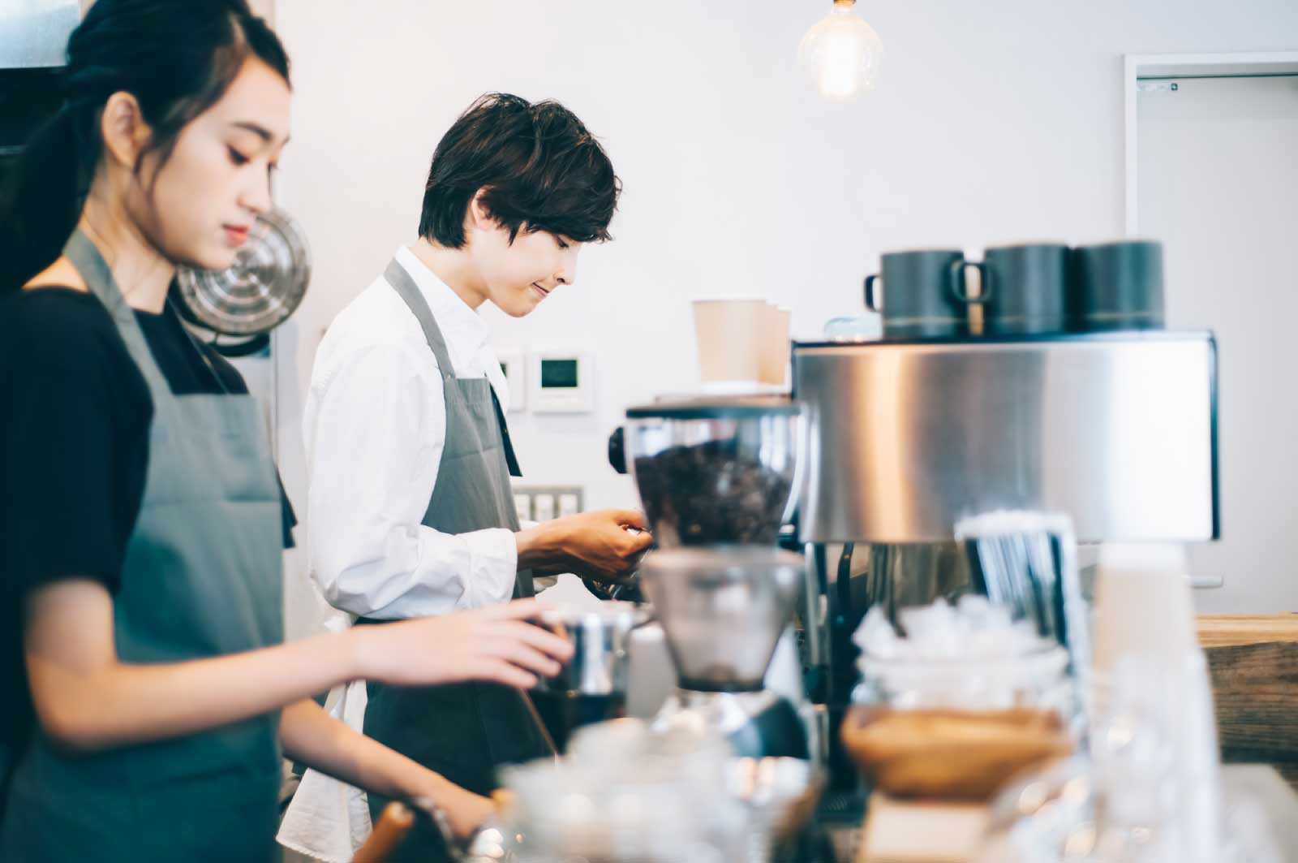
| estimated depth of the gray apron at (460, 507) | 2.23 metres |
| estimated 3D distance, the gray ceramic mug at (921, 294) to the surface at (139, 203) | 0.71 metres |
| the coffee grinder at (720, 558) depth (from camera) | 1.48 metres |
| shallower of the gray ceramic mug at (921, 294) and the shirt sleeve at (389, 495) | the gray ceramic mug |
